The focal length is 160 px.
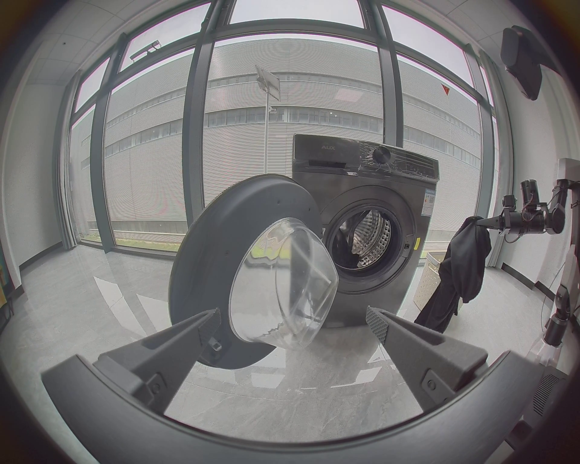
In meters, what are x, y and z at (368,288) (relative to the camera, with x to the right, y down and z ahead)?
(0.343, 0.249, 0.611)

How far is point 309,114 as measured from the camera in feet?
3.183

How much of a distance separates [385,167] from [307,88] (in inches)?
38.63

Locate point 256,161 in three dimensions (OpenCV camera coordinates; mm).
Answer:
(-245, -507, 1070)

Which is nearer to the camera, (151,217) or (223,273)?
(223,273)

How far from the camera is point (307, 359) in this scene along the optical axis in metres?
0.541

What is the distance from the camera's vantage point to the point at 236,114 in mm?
968

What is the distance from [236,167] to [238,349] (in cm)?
112.8

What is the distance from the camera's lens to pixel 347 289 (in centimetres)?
61.1

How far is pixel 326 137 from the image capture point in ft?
1.436

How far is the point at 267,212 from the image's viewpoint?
25.6cm

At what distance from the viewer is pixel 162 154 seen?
3.261 ft

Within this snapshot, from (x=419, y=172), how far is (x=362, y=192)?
246 mm

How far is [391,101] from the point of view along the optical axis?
0.797m

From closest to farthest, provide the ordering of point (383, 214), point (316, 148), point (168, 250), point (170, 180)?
point (316, 148) → point (383, 214) → point (170, 180) → point (168, 250)

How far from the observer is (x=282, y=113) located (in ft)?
3.178

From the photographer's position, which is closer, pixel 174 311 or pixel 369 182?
pixel 174 311

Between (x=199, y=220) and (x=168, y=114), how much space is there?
1466mm

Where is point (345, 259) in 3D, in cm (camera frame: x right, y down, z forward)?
(29.3, 14.8, 78.3)

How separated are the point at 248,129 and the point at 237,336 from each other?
1222 mm

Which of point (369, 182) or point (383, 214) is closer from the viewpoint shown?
point (369, 182)

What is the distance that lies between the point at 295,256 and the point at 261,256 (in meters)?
0.094

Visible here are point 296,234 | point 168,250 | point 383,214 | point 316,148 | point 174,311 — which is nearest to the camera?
point 174,311
